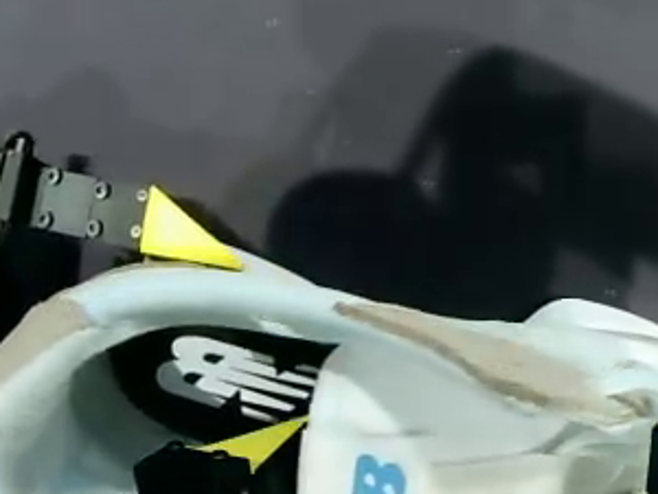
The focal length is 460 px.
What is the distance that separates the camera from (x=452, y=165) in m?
0.185

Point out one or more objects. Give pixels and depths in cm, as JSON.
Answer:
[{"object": "raised tongue", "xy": [358, 490], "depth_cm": 9.3}]

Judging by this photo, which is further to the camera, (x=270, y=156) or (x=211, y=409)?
(x=270, y=156)

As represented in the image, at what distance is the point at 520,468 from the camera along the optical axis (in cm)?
10.4

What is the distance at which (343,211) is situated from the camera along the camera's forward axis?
0.185 m

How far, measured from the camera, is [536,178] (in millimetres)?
186

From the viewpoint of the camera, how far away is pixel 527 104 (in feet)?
0.608

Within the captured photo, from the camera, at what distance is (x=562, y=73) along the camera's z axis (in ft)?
0.608

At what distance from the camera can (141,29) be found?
18.4 cm

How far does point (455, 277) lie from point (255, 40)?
13.3cm

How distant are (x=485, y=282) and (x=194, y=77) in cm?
15.3

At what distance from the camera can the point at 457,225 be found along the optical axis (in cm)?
18.5

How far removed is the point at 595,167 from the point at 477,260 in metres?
0.074

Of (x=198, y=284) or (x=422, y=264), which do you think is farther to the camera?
(x=422, y=264)

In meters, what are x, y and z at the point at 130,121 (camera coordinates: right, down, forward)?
(-0.090, -0.052, 0.184)

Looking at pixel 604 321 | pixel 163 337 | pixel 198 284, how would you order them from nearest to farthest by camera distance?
pixel 198 284 < pixel 163 337 < pixel 604 321

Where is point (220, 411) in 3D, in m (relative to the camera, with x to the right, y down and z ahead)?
(-0.040, 0.054, 0.150)
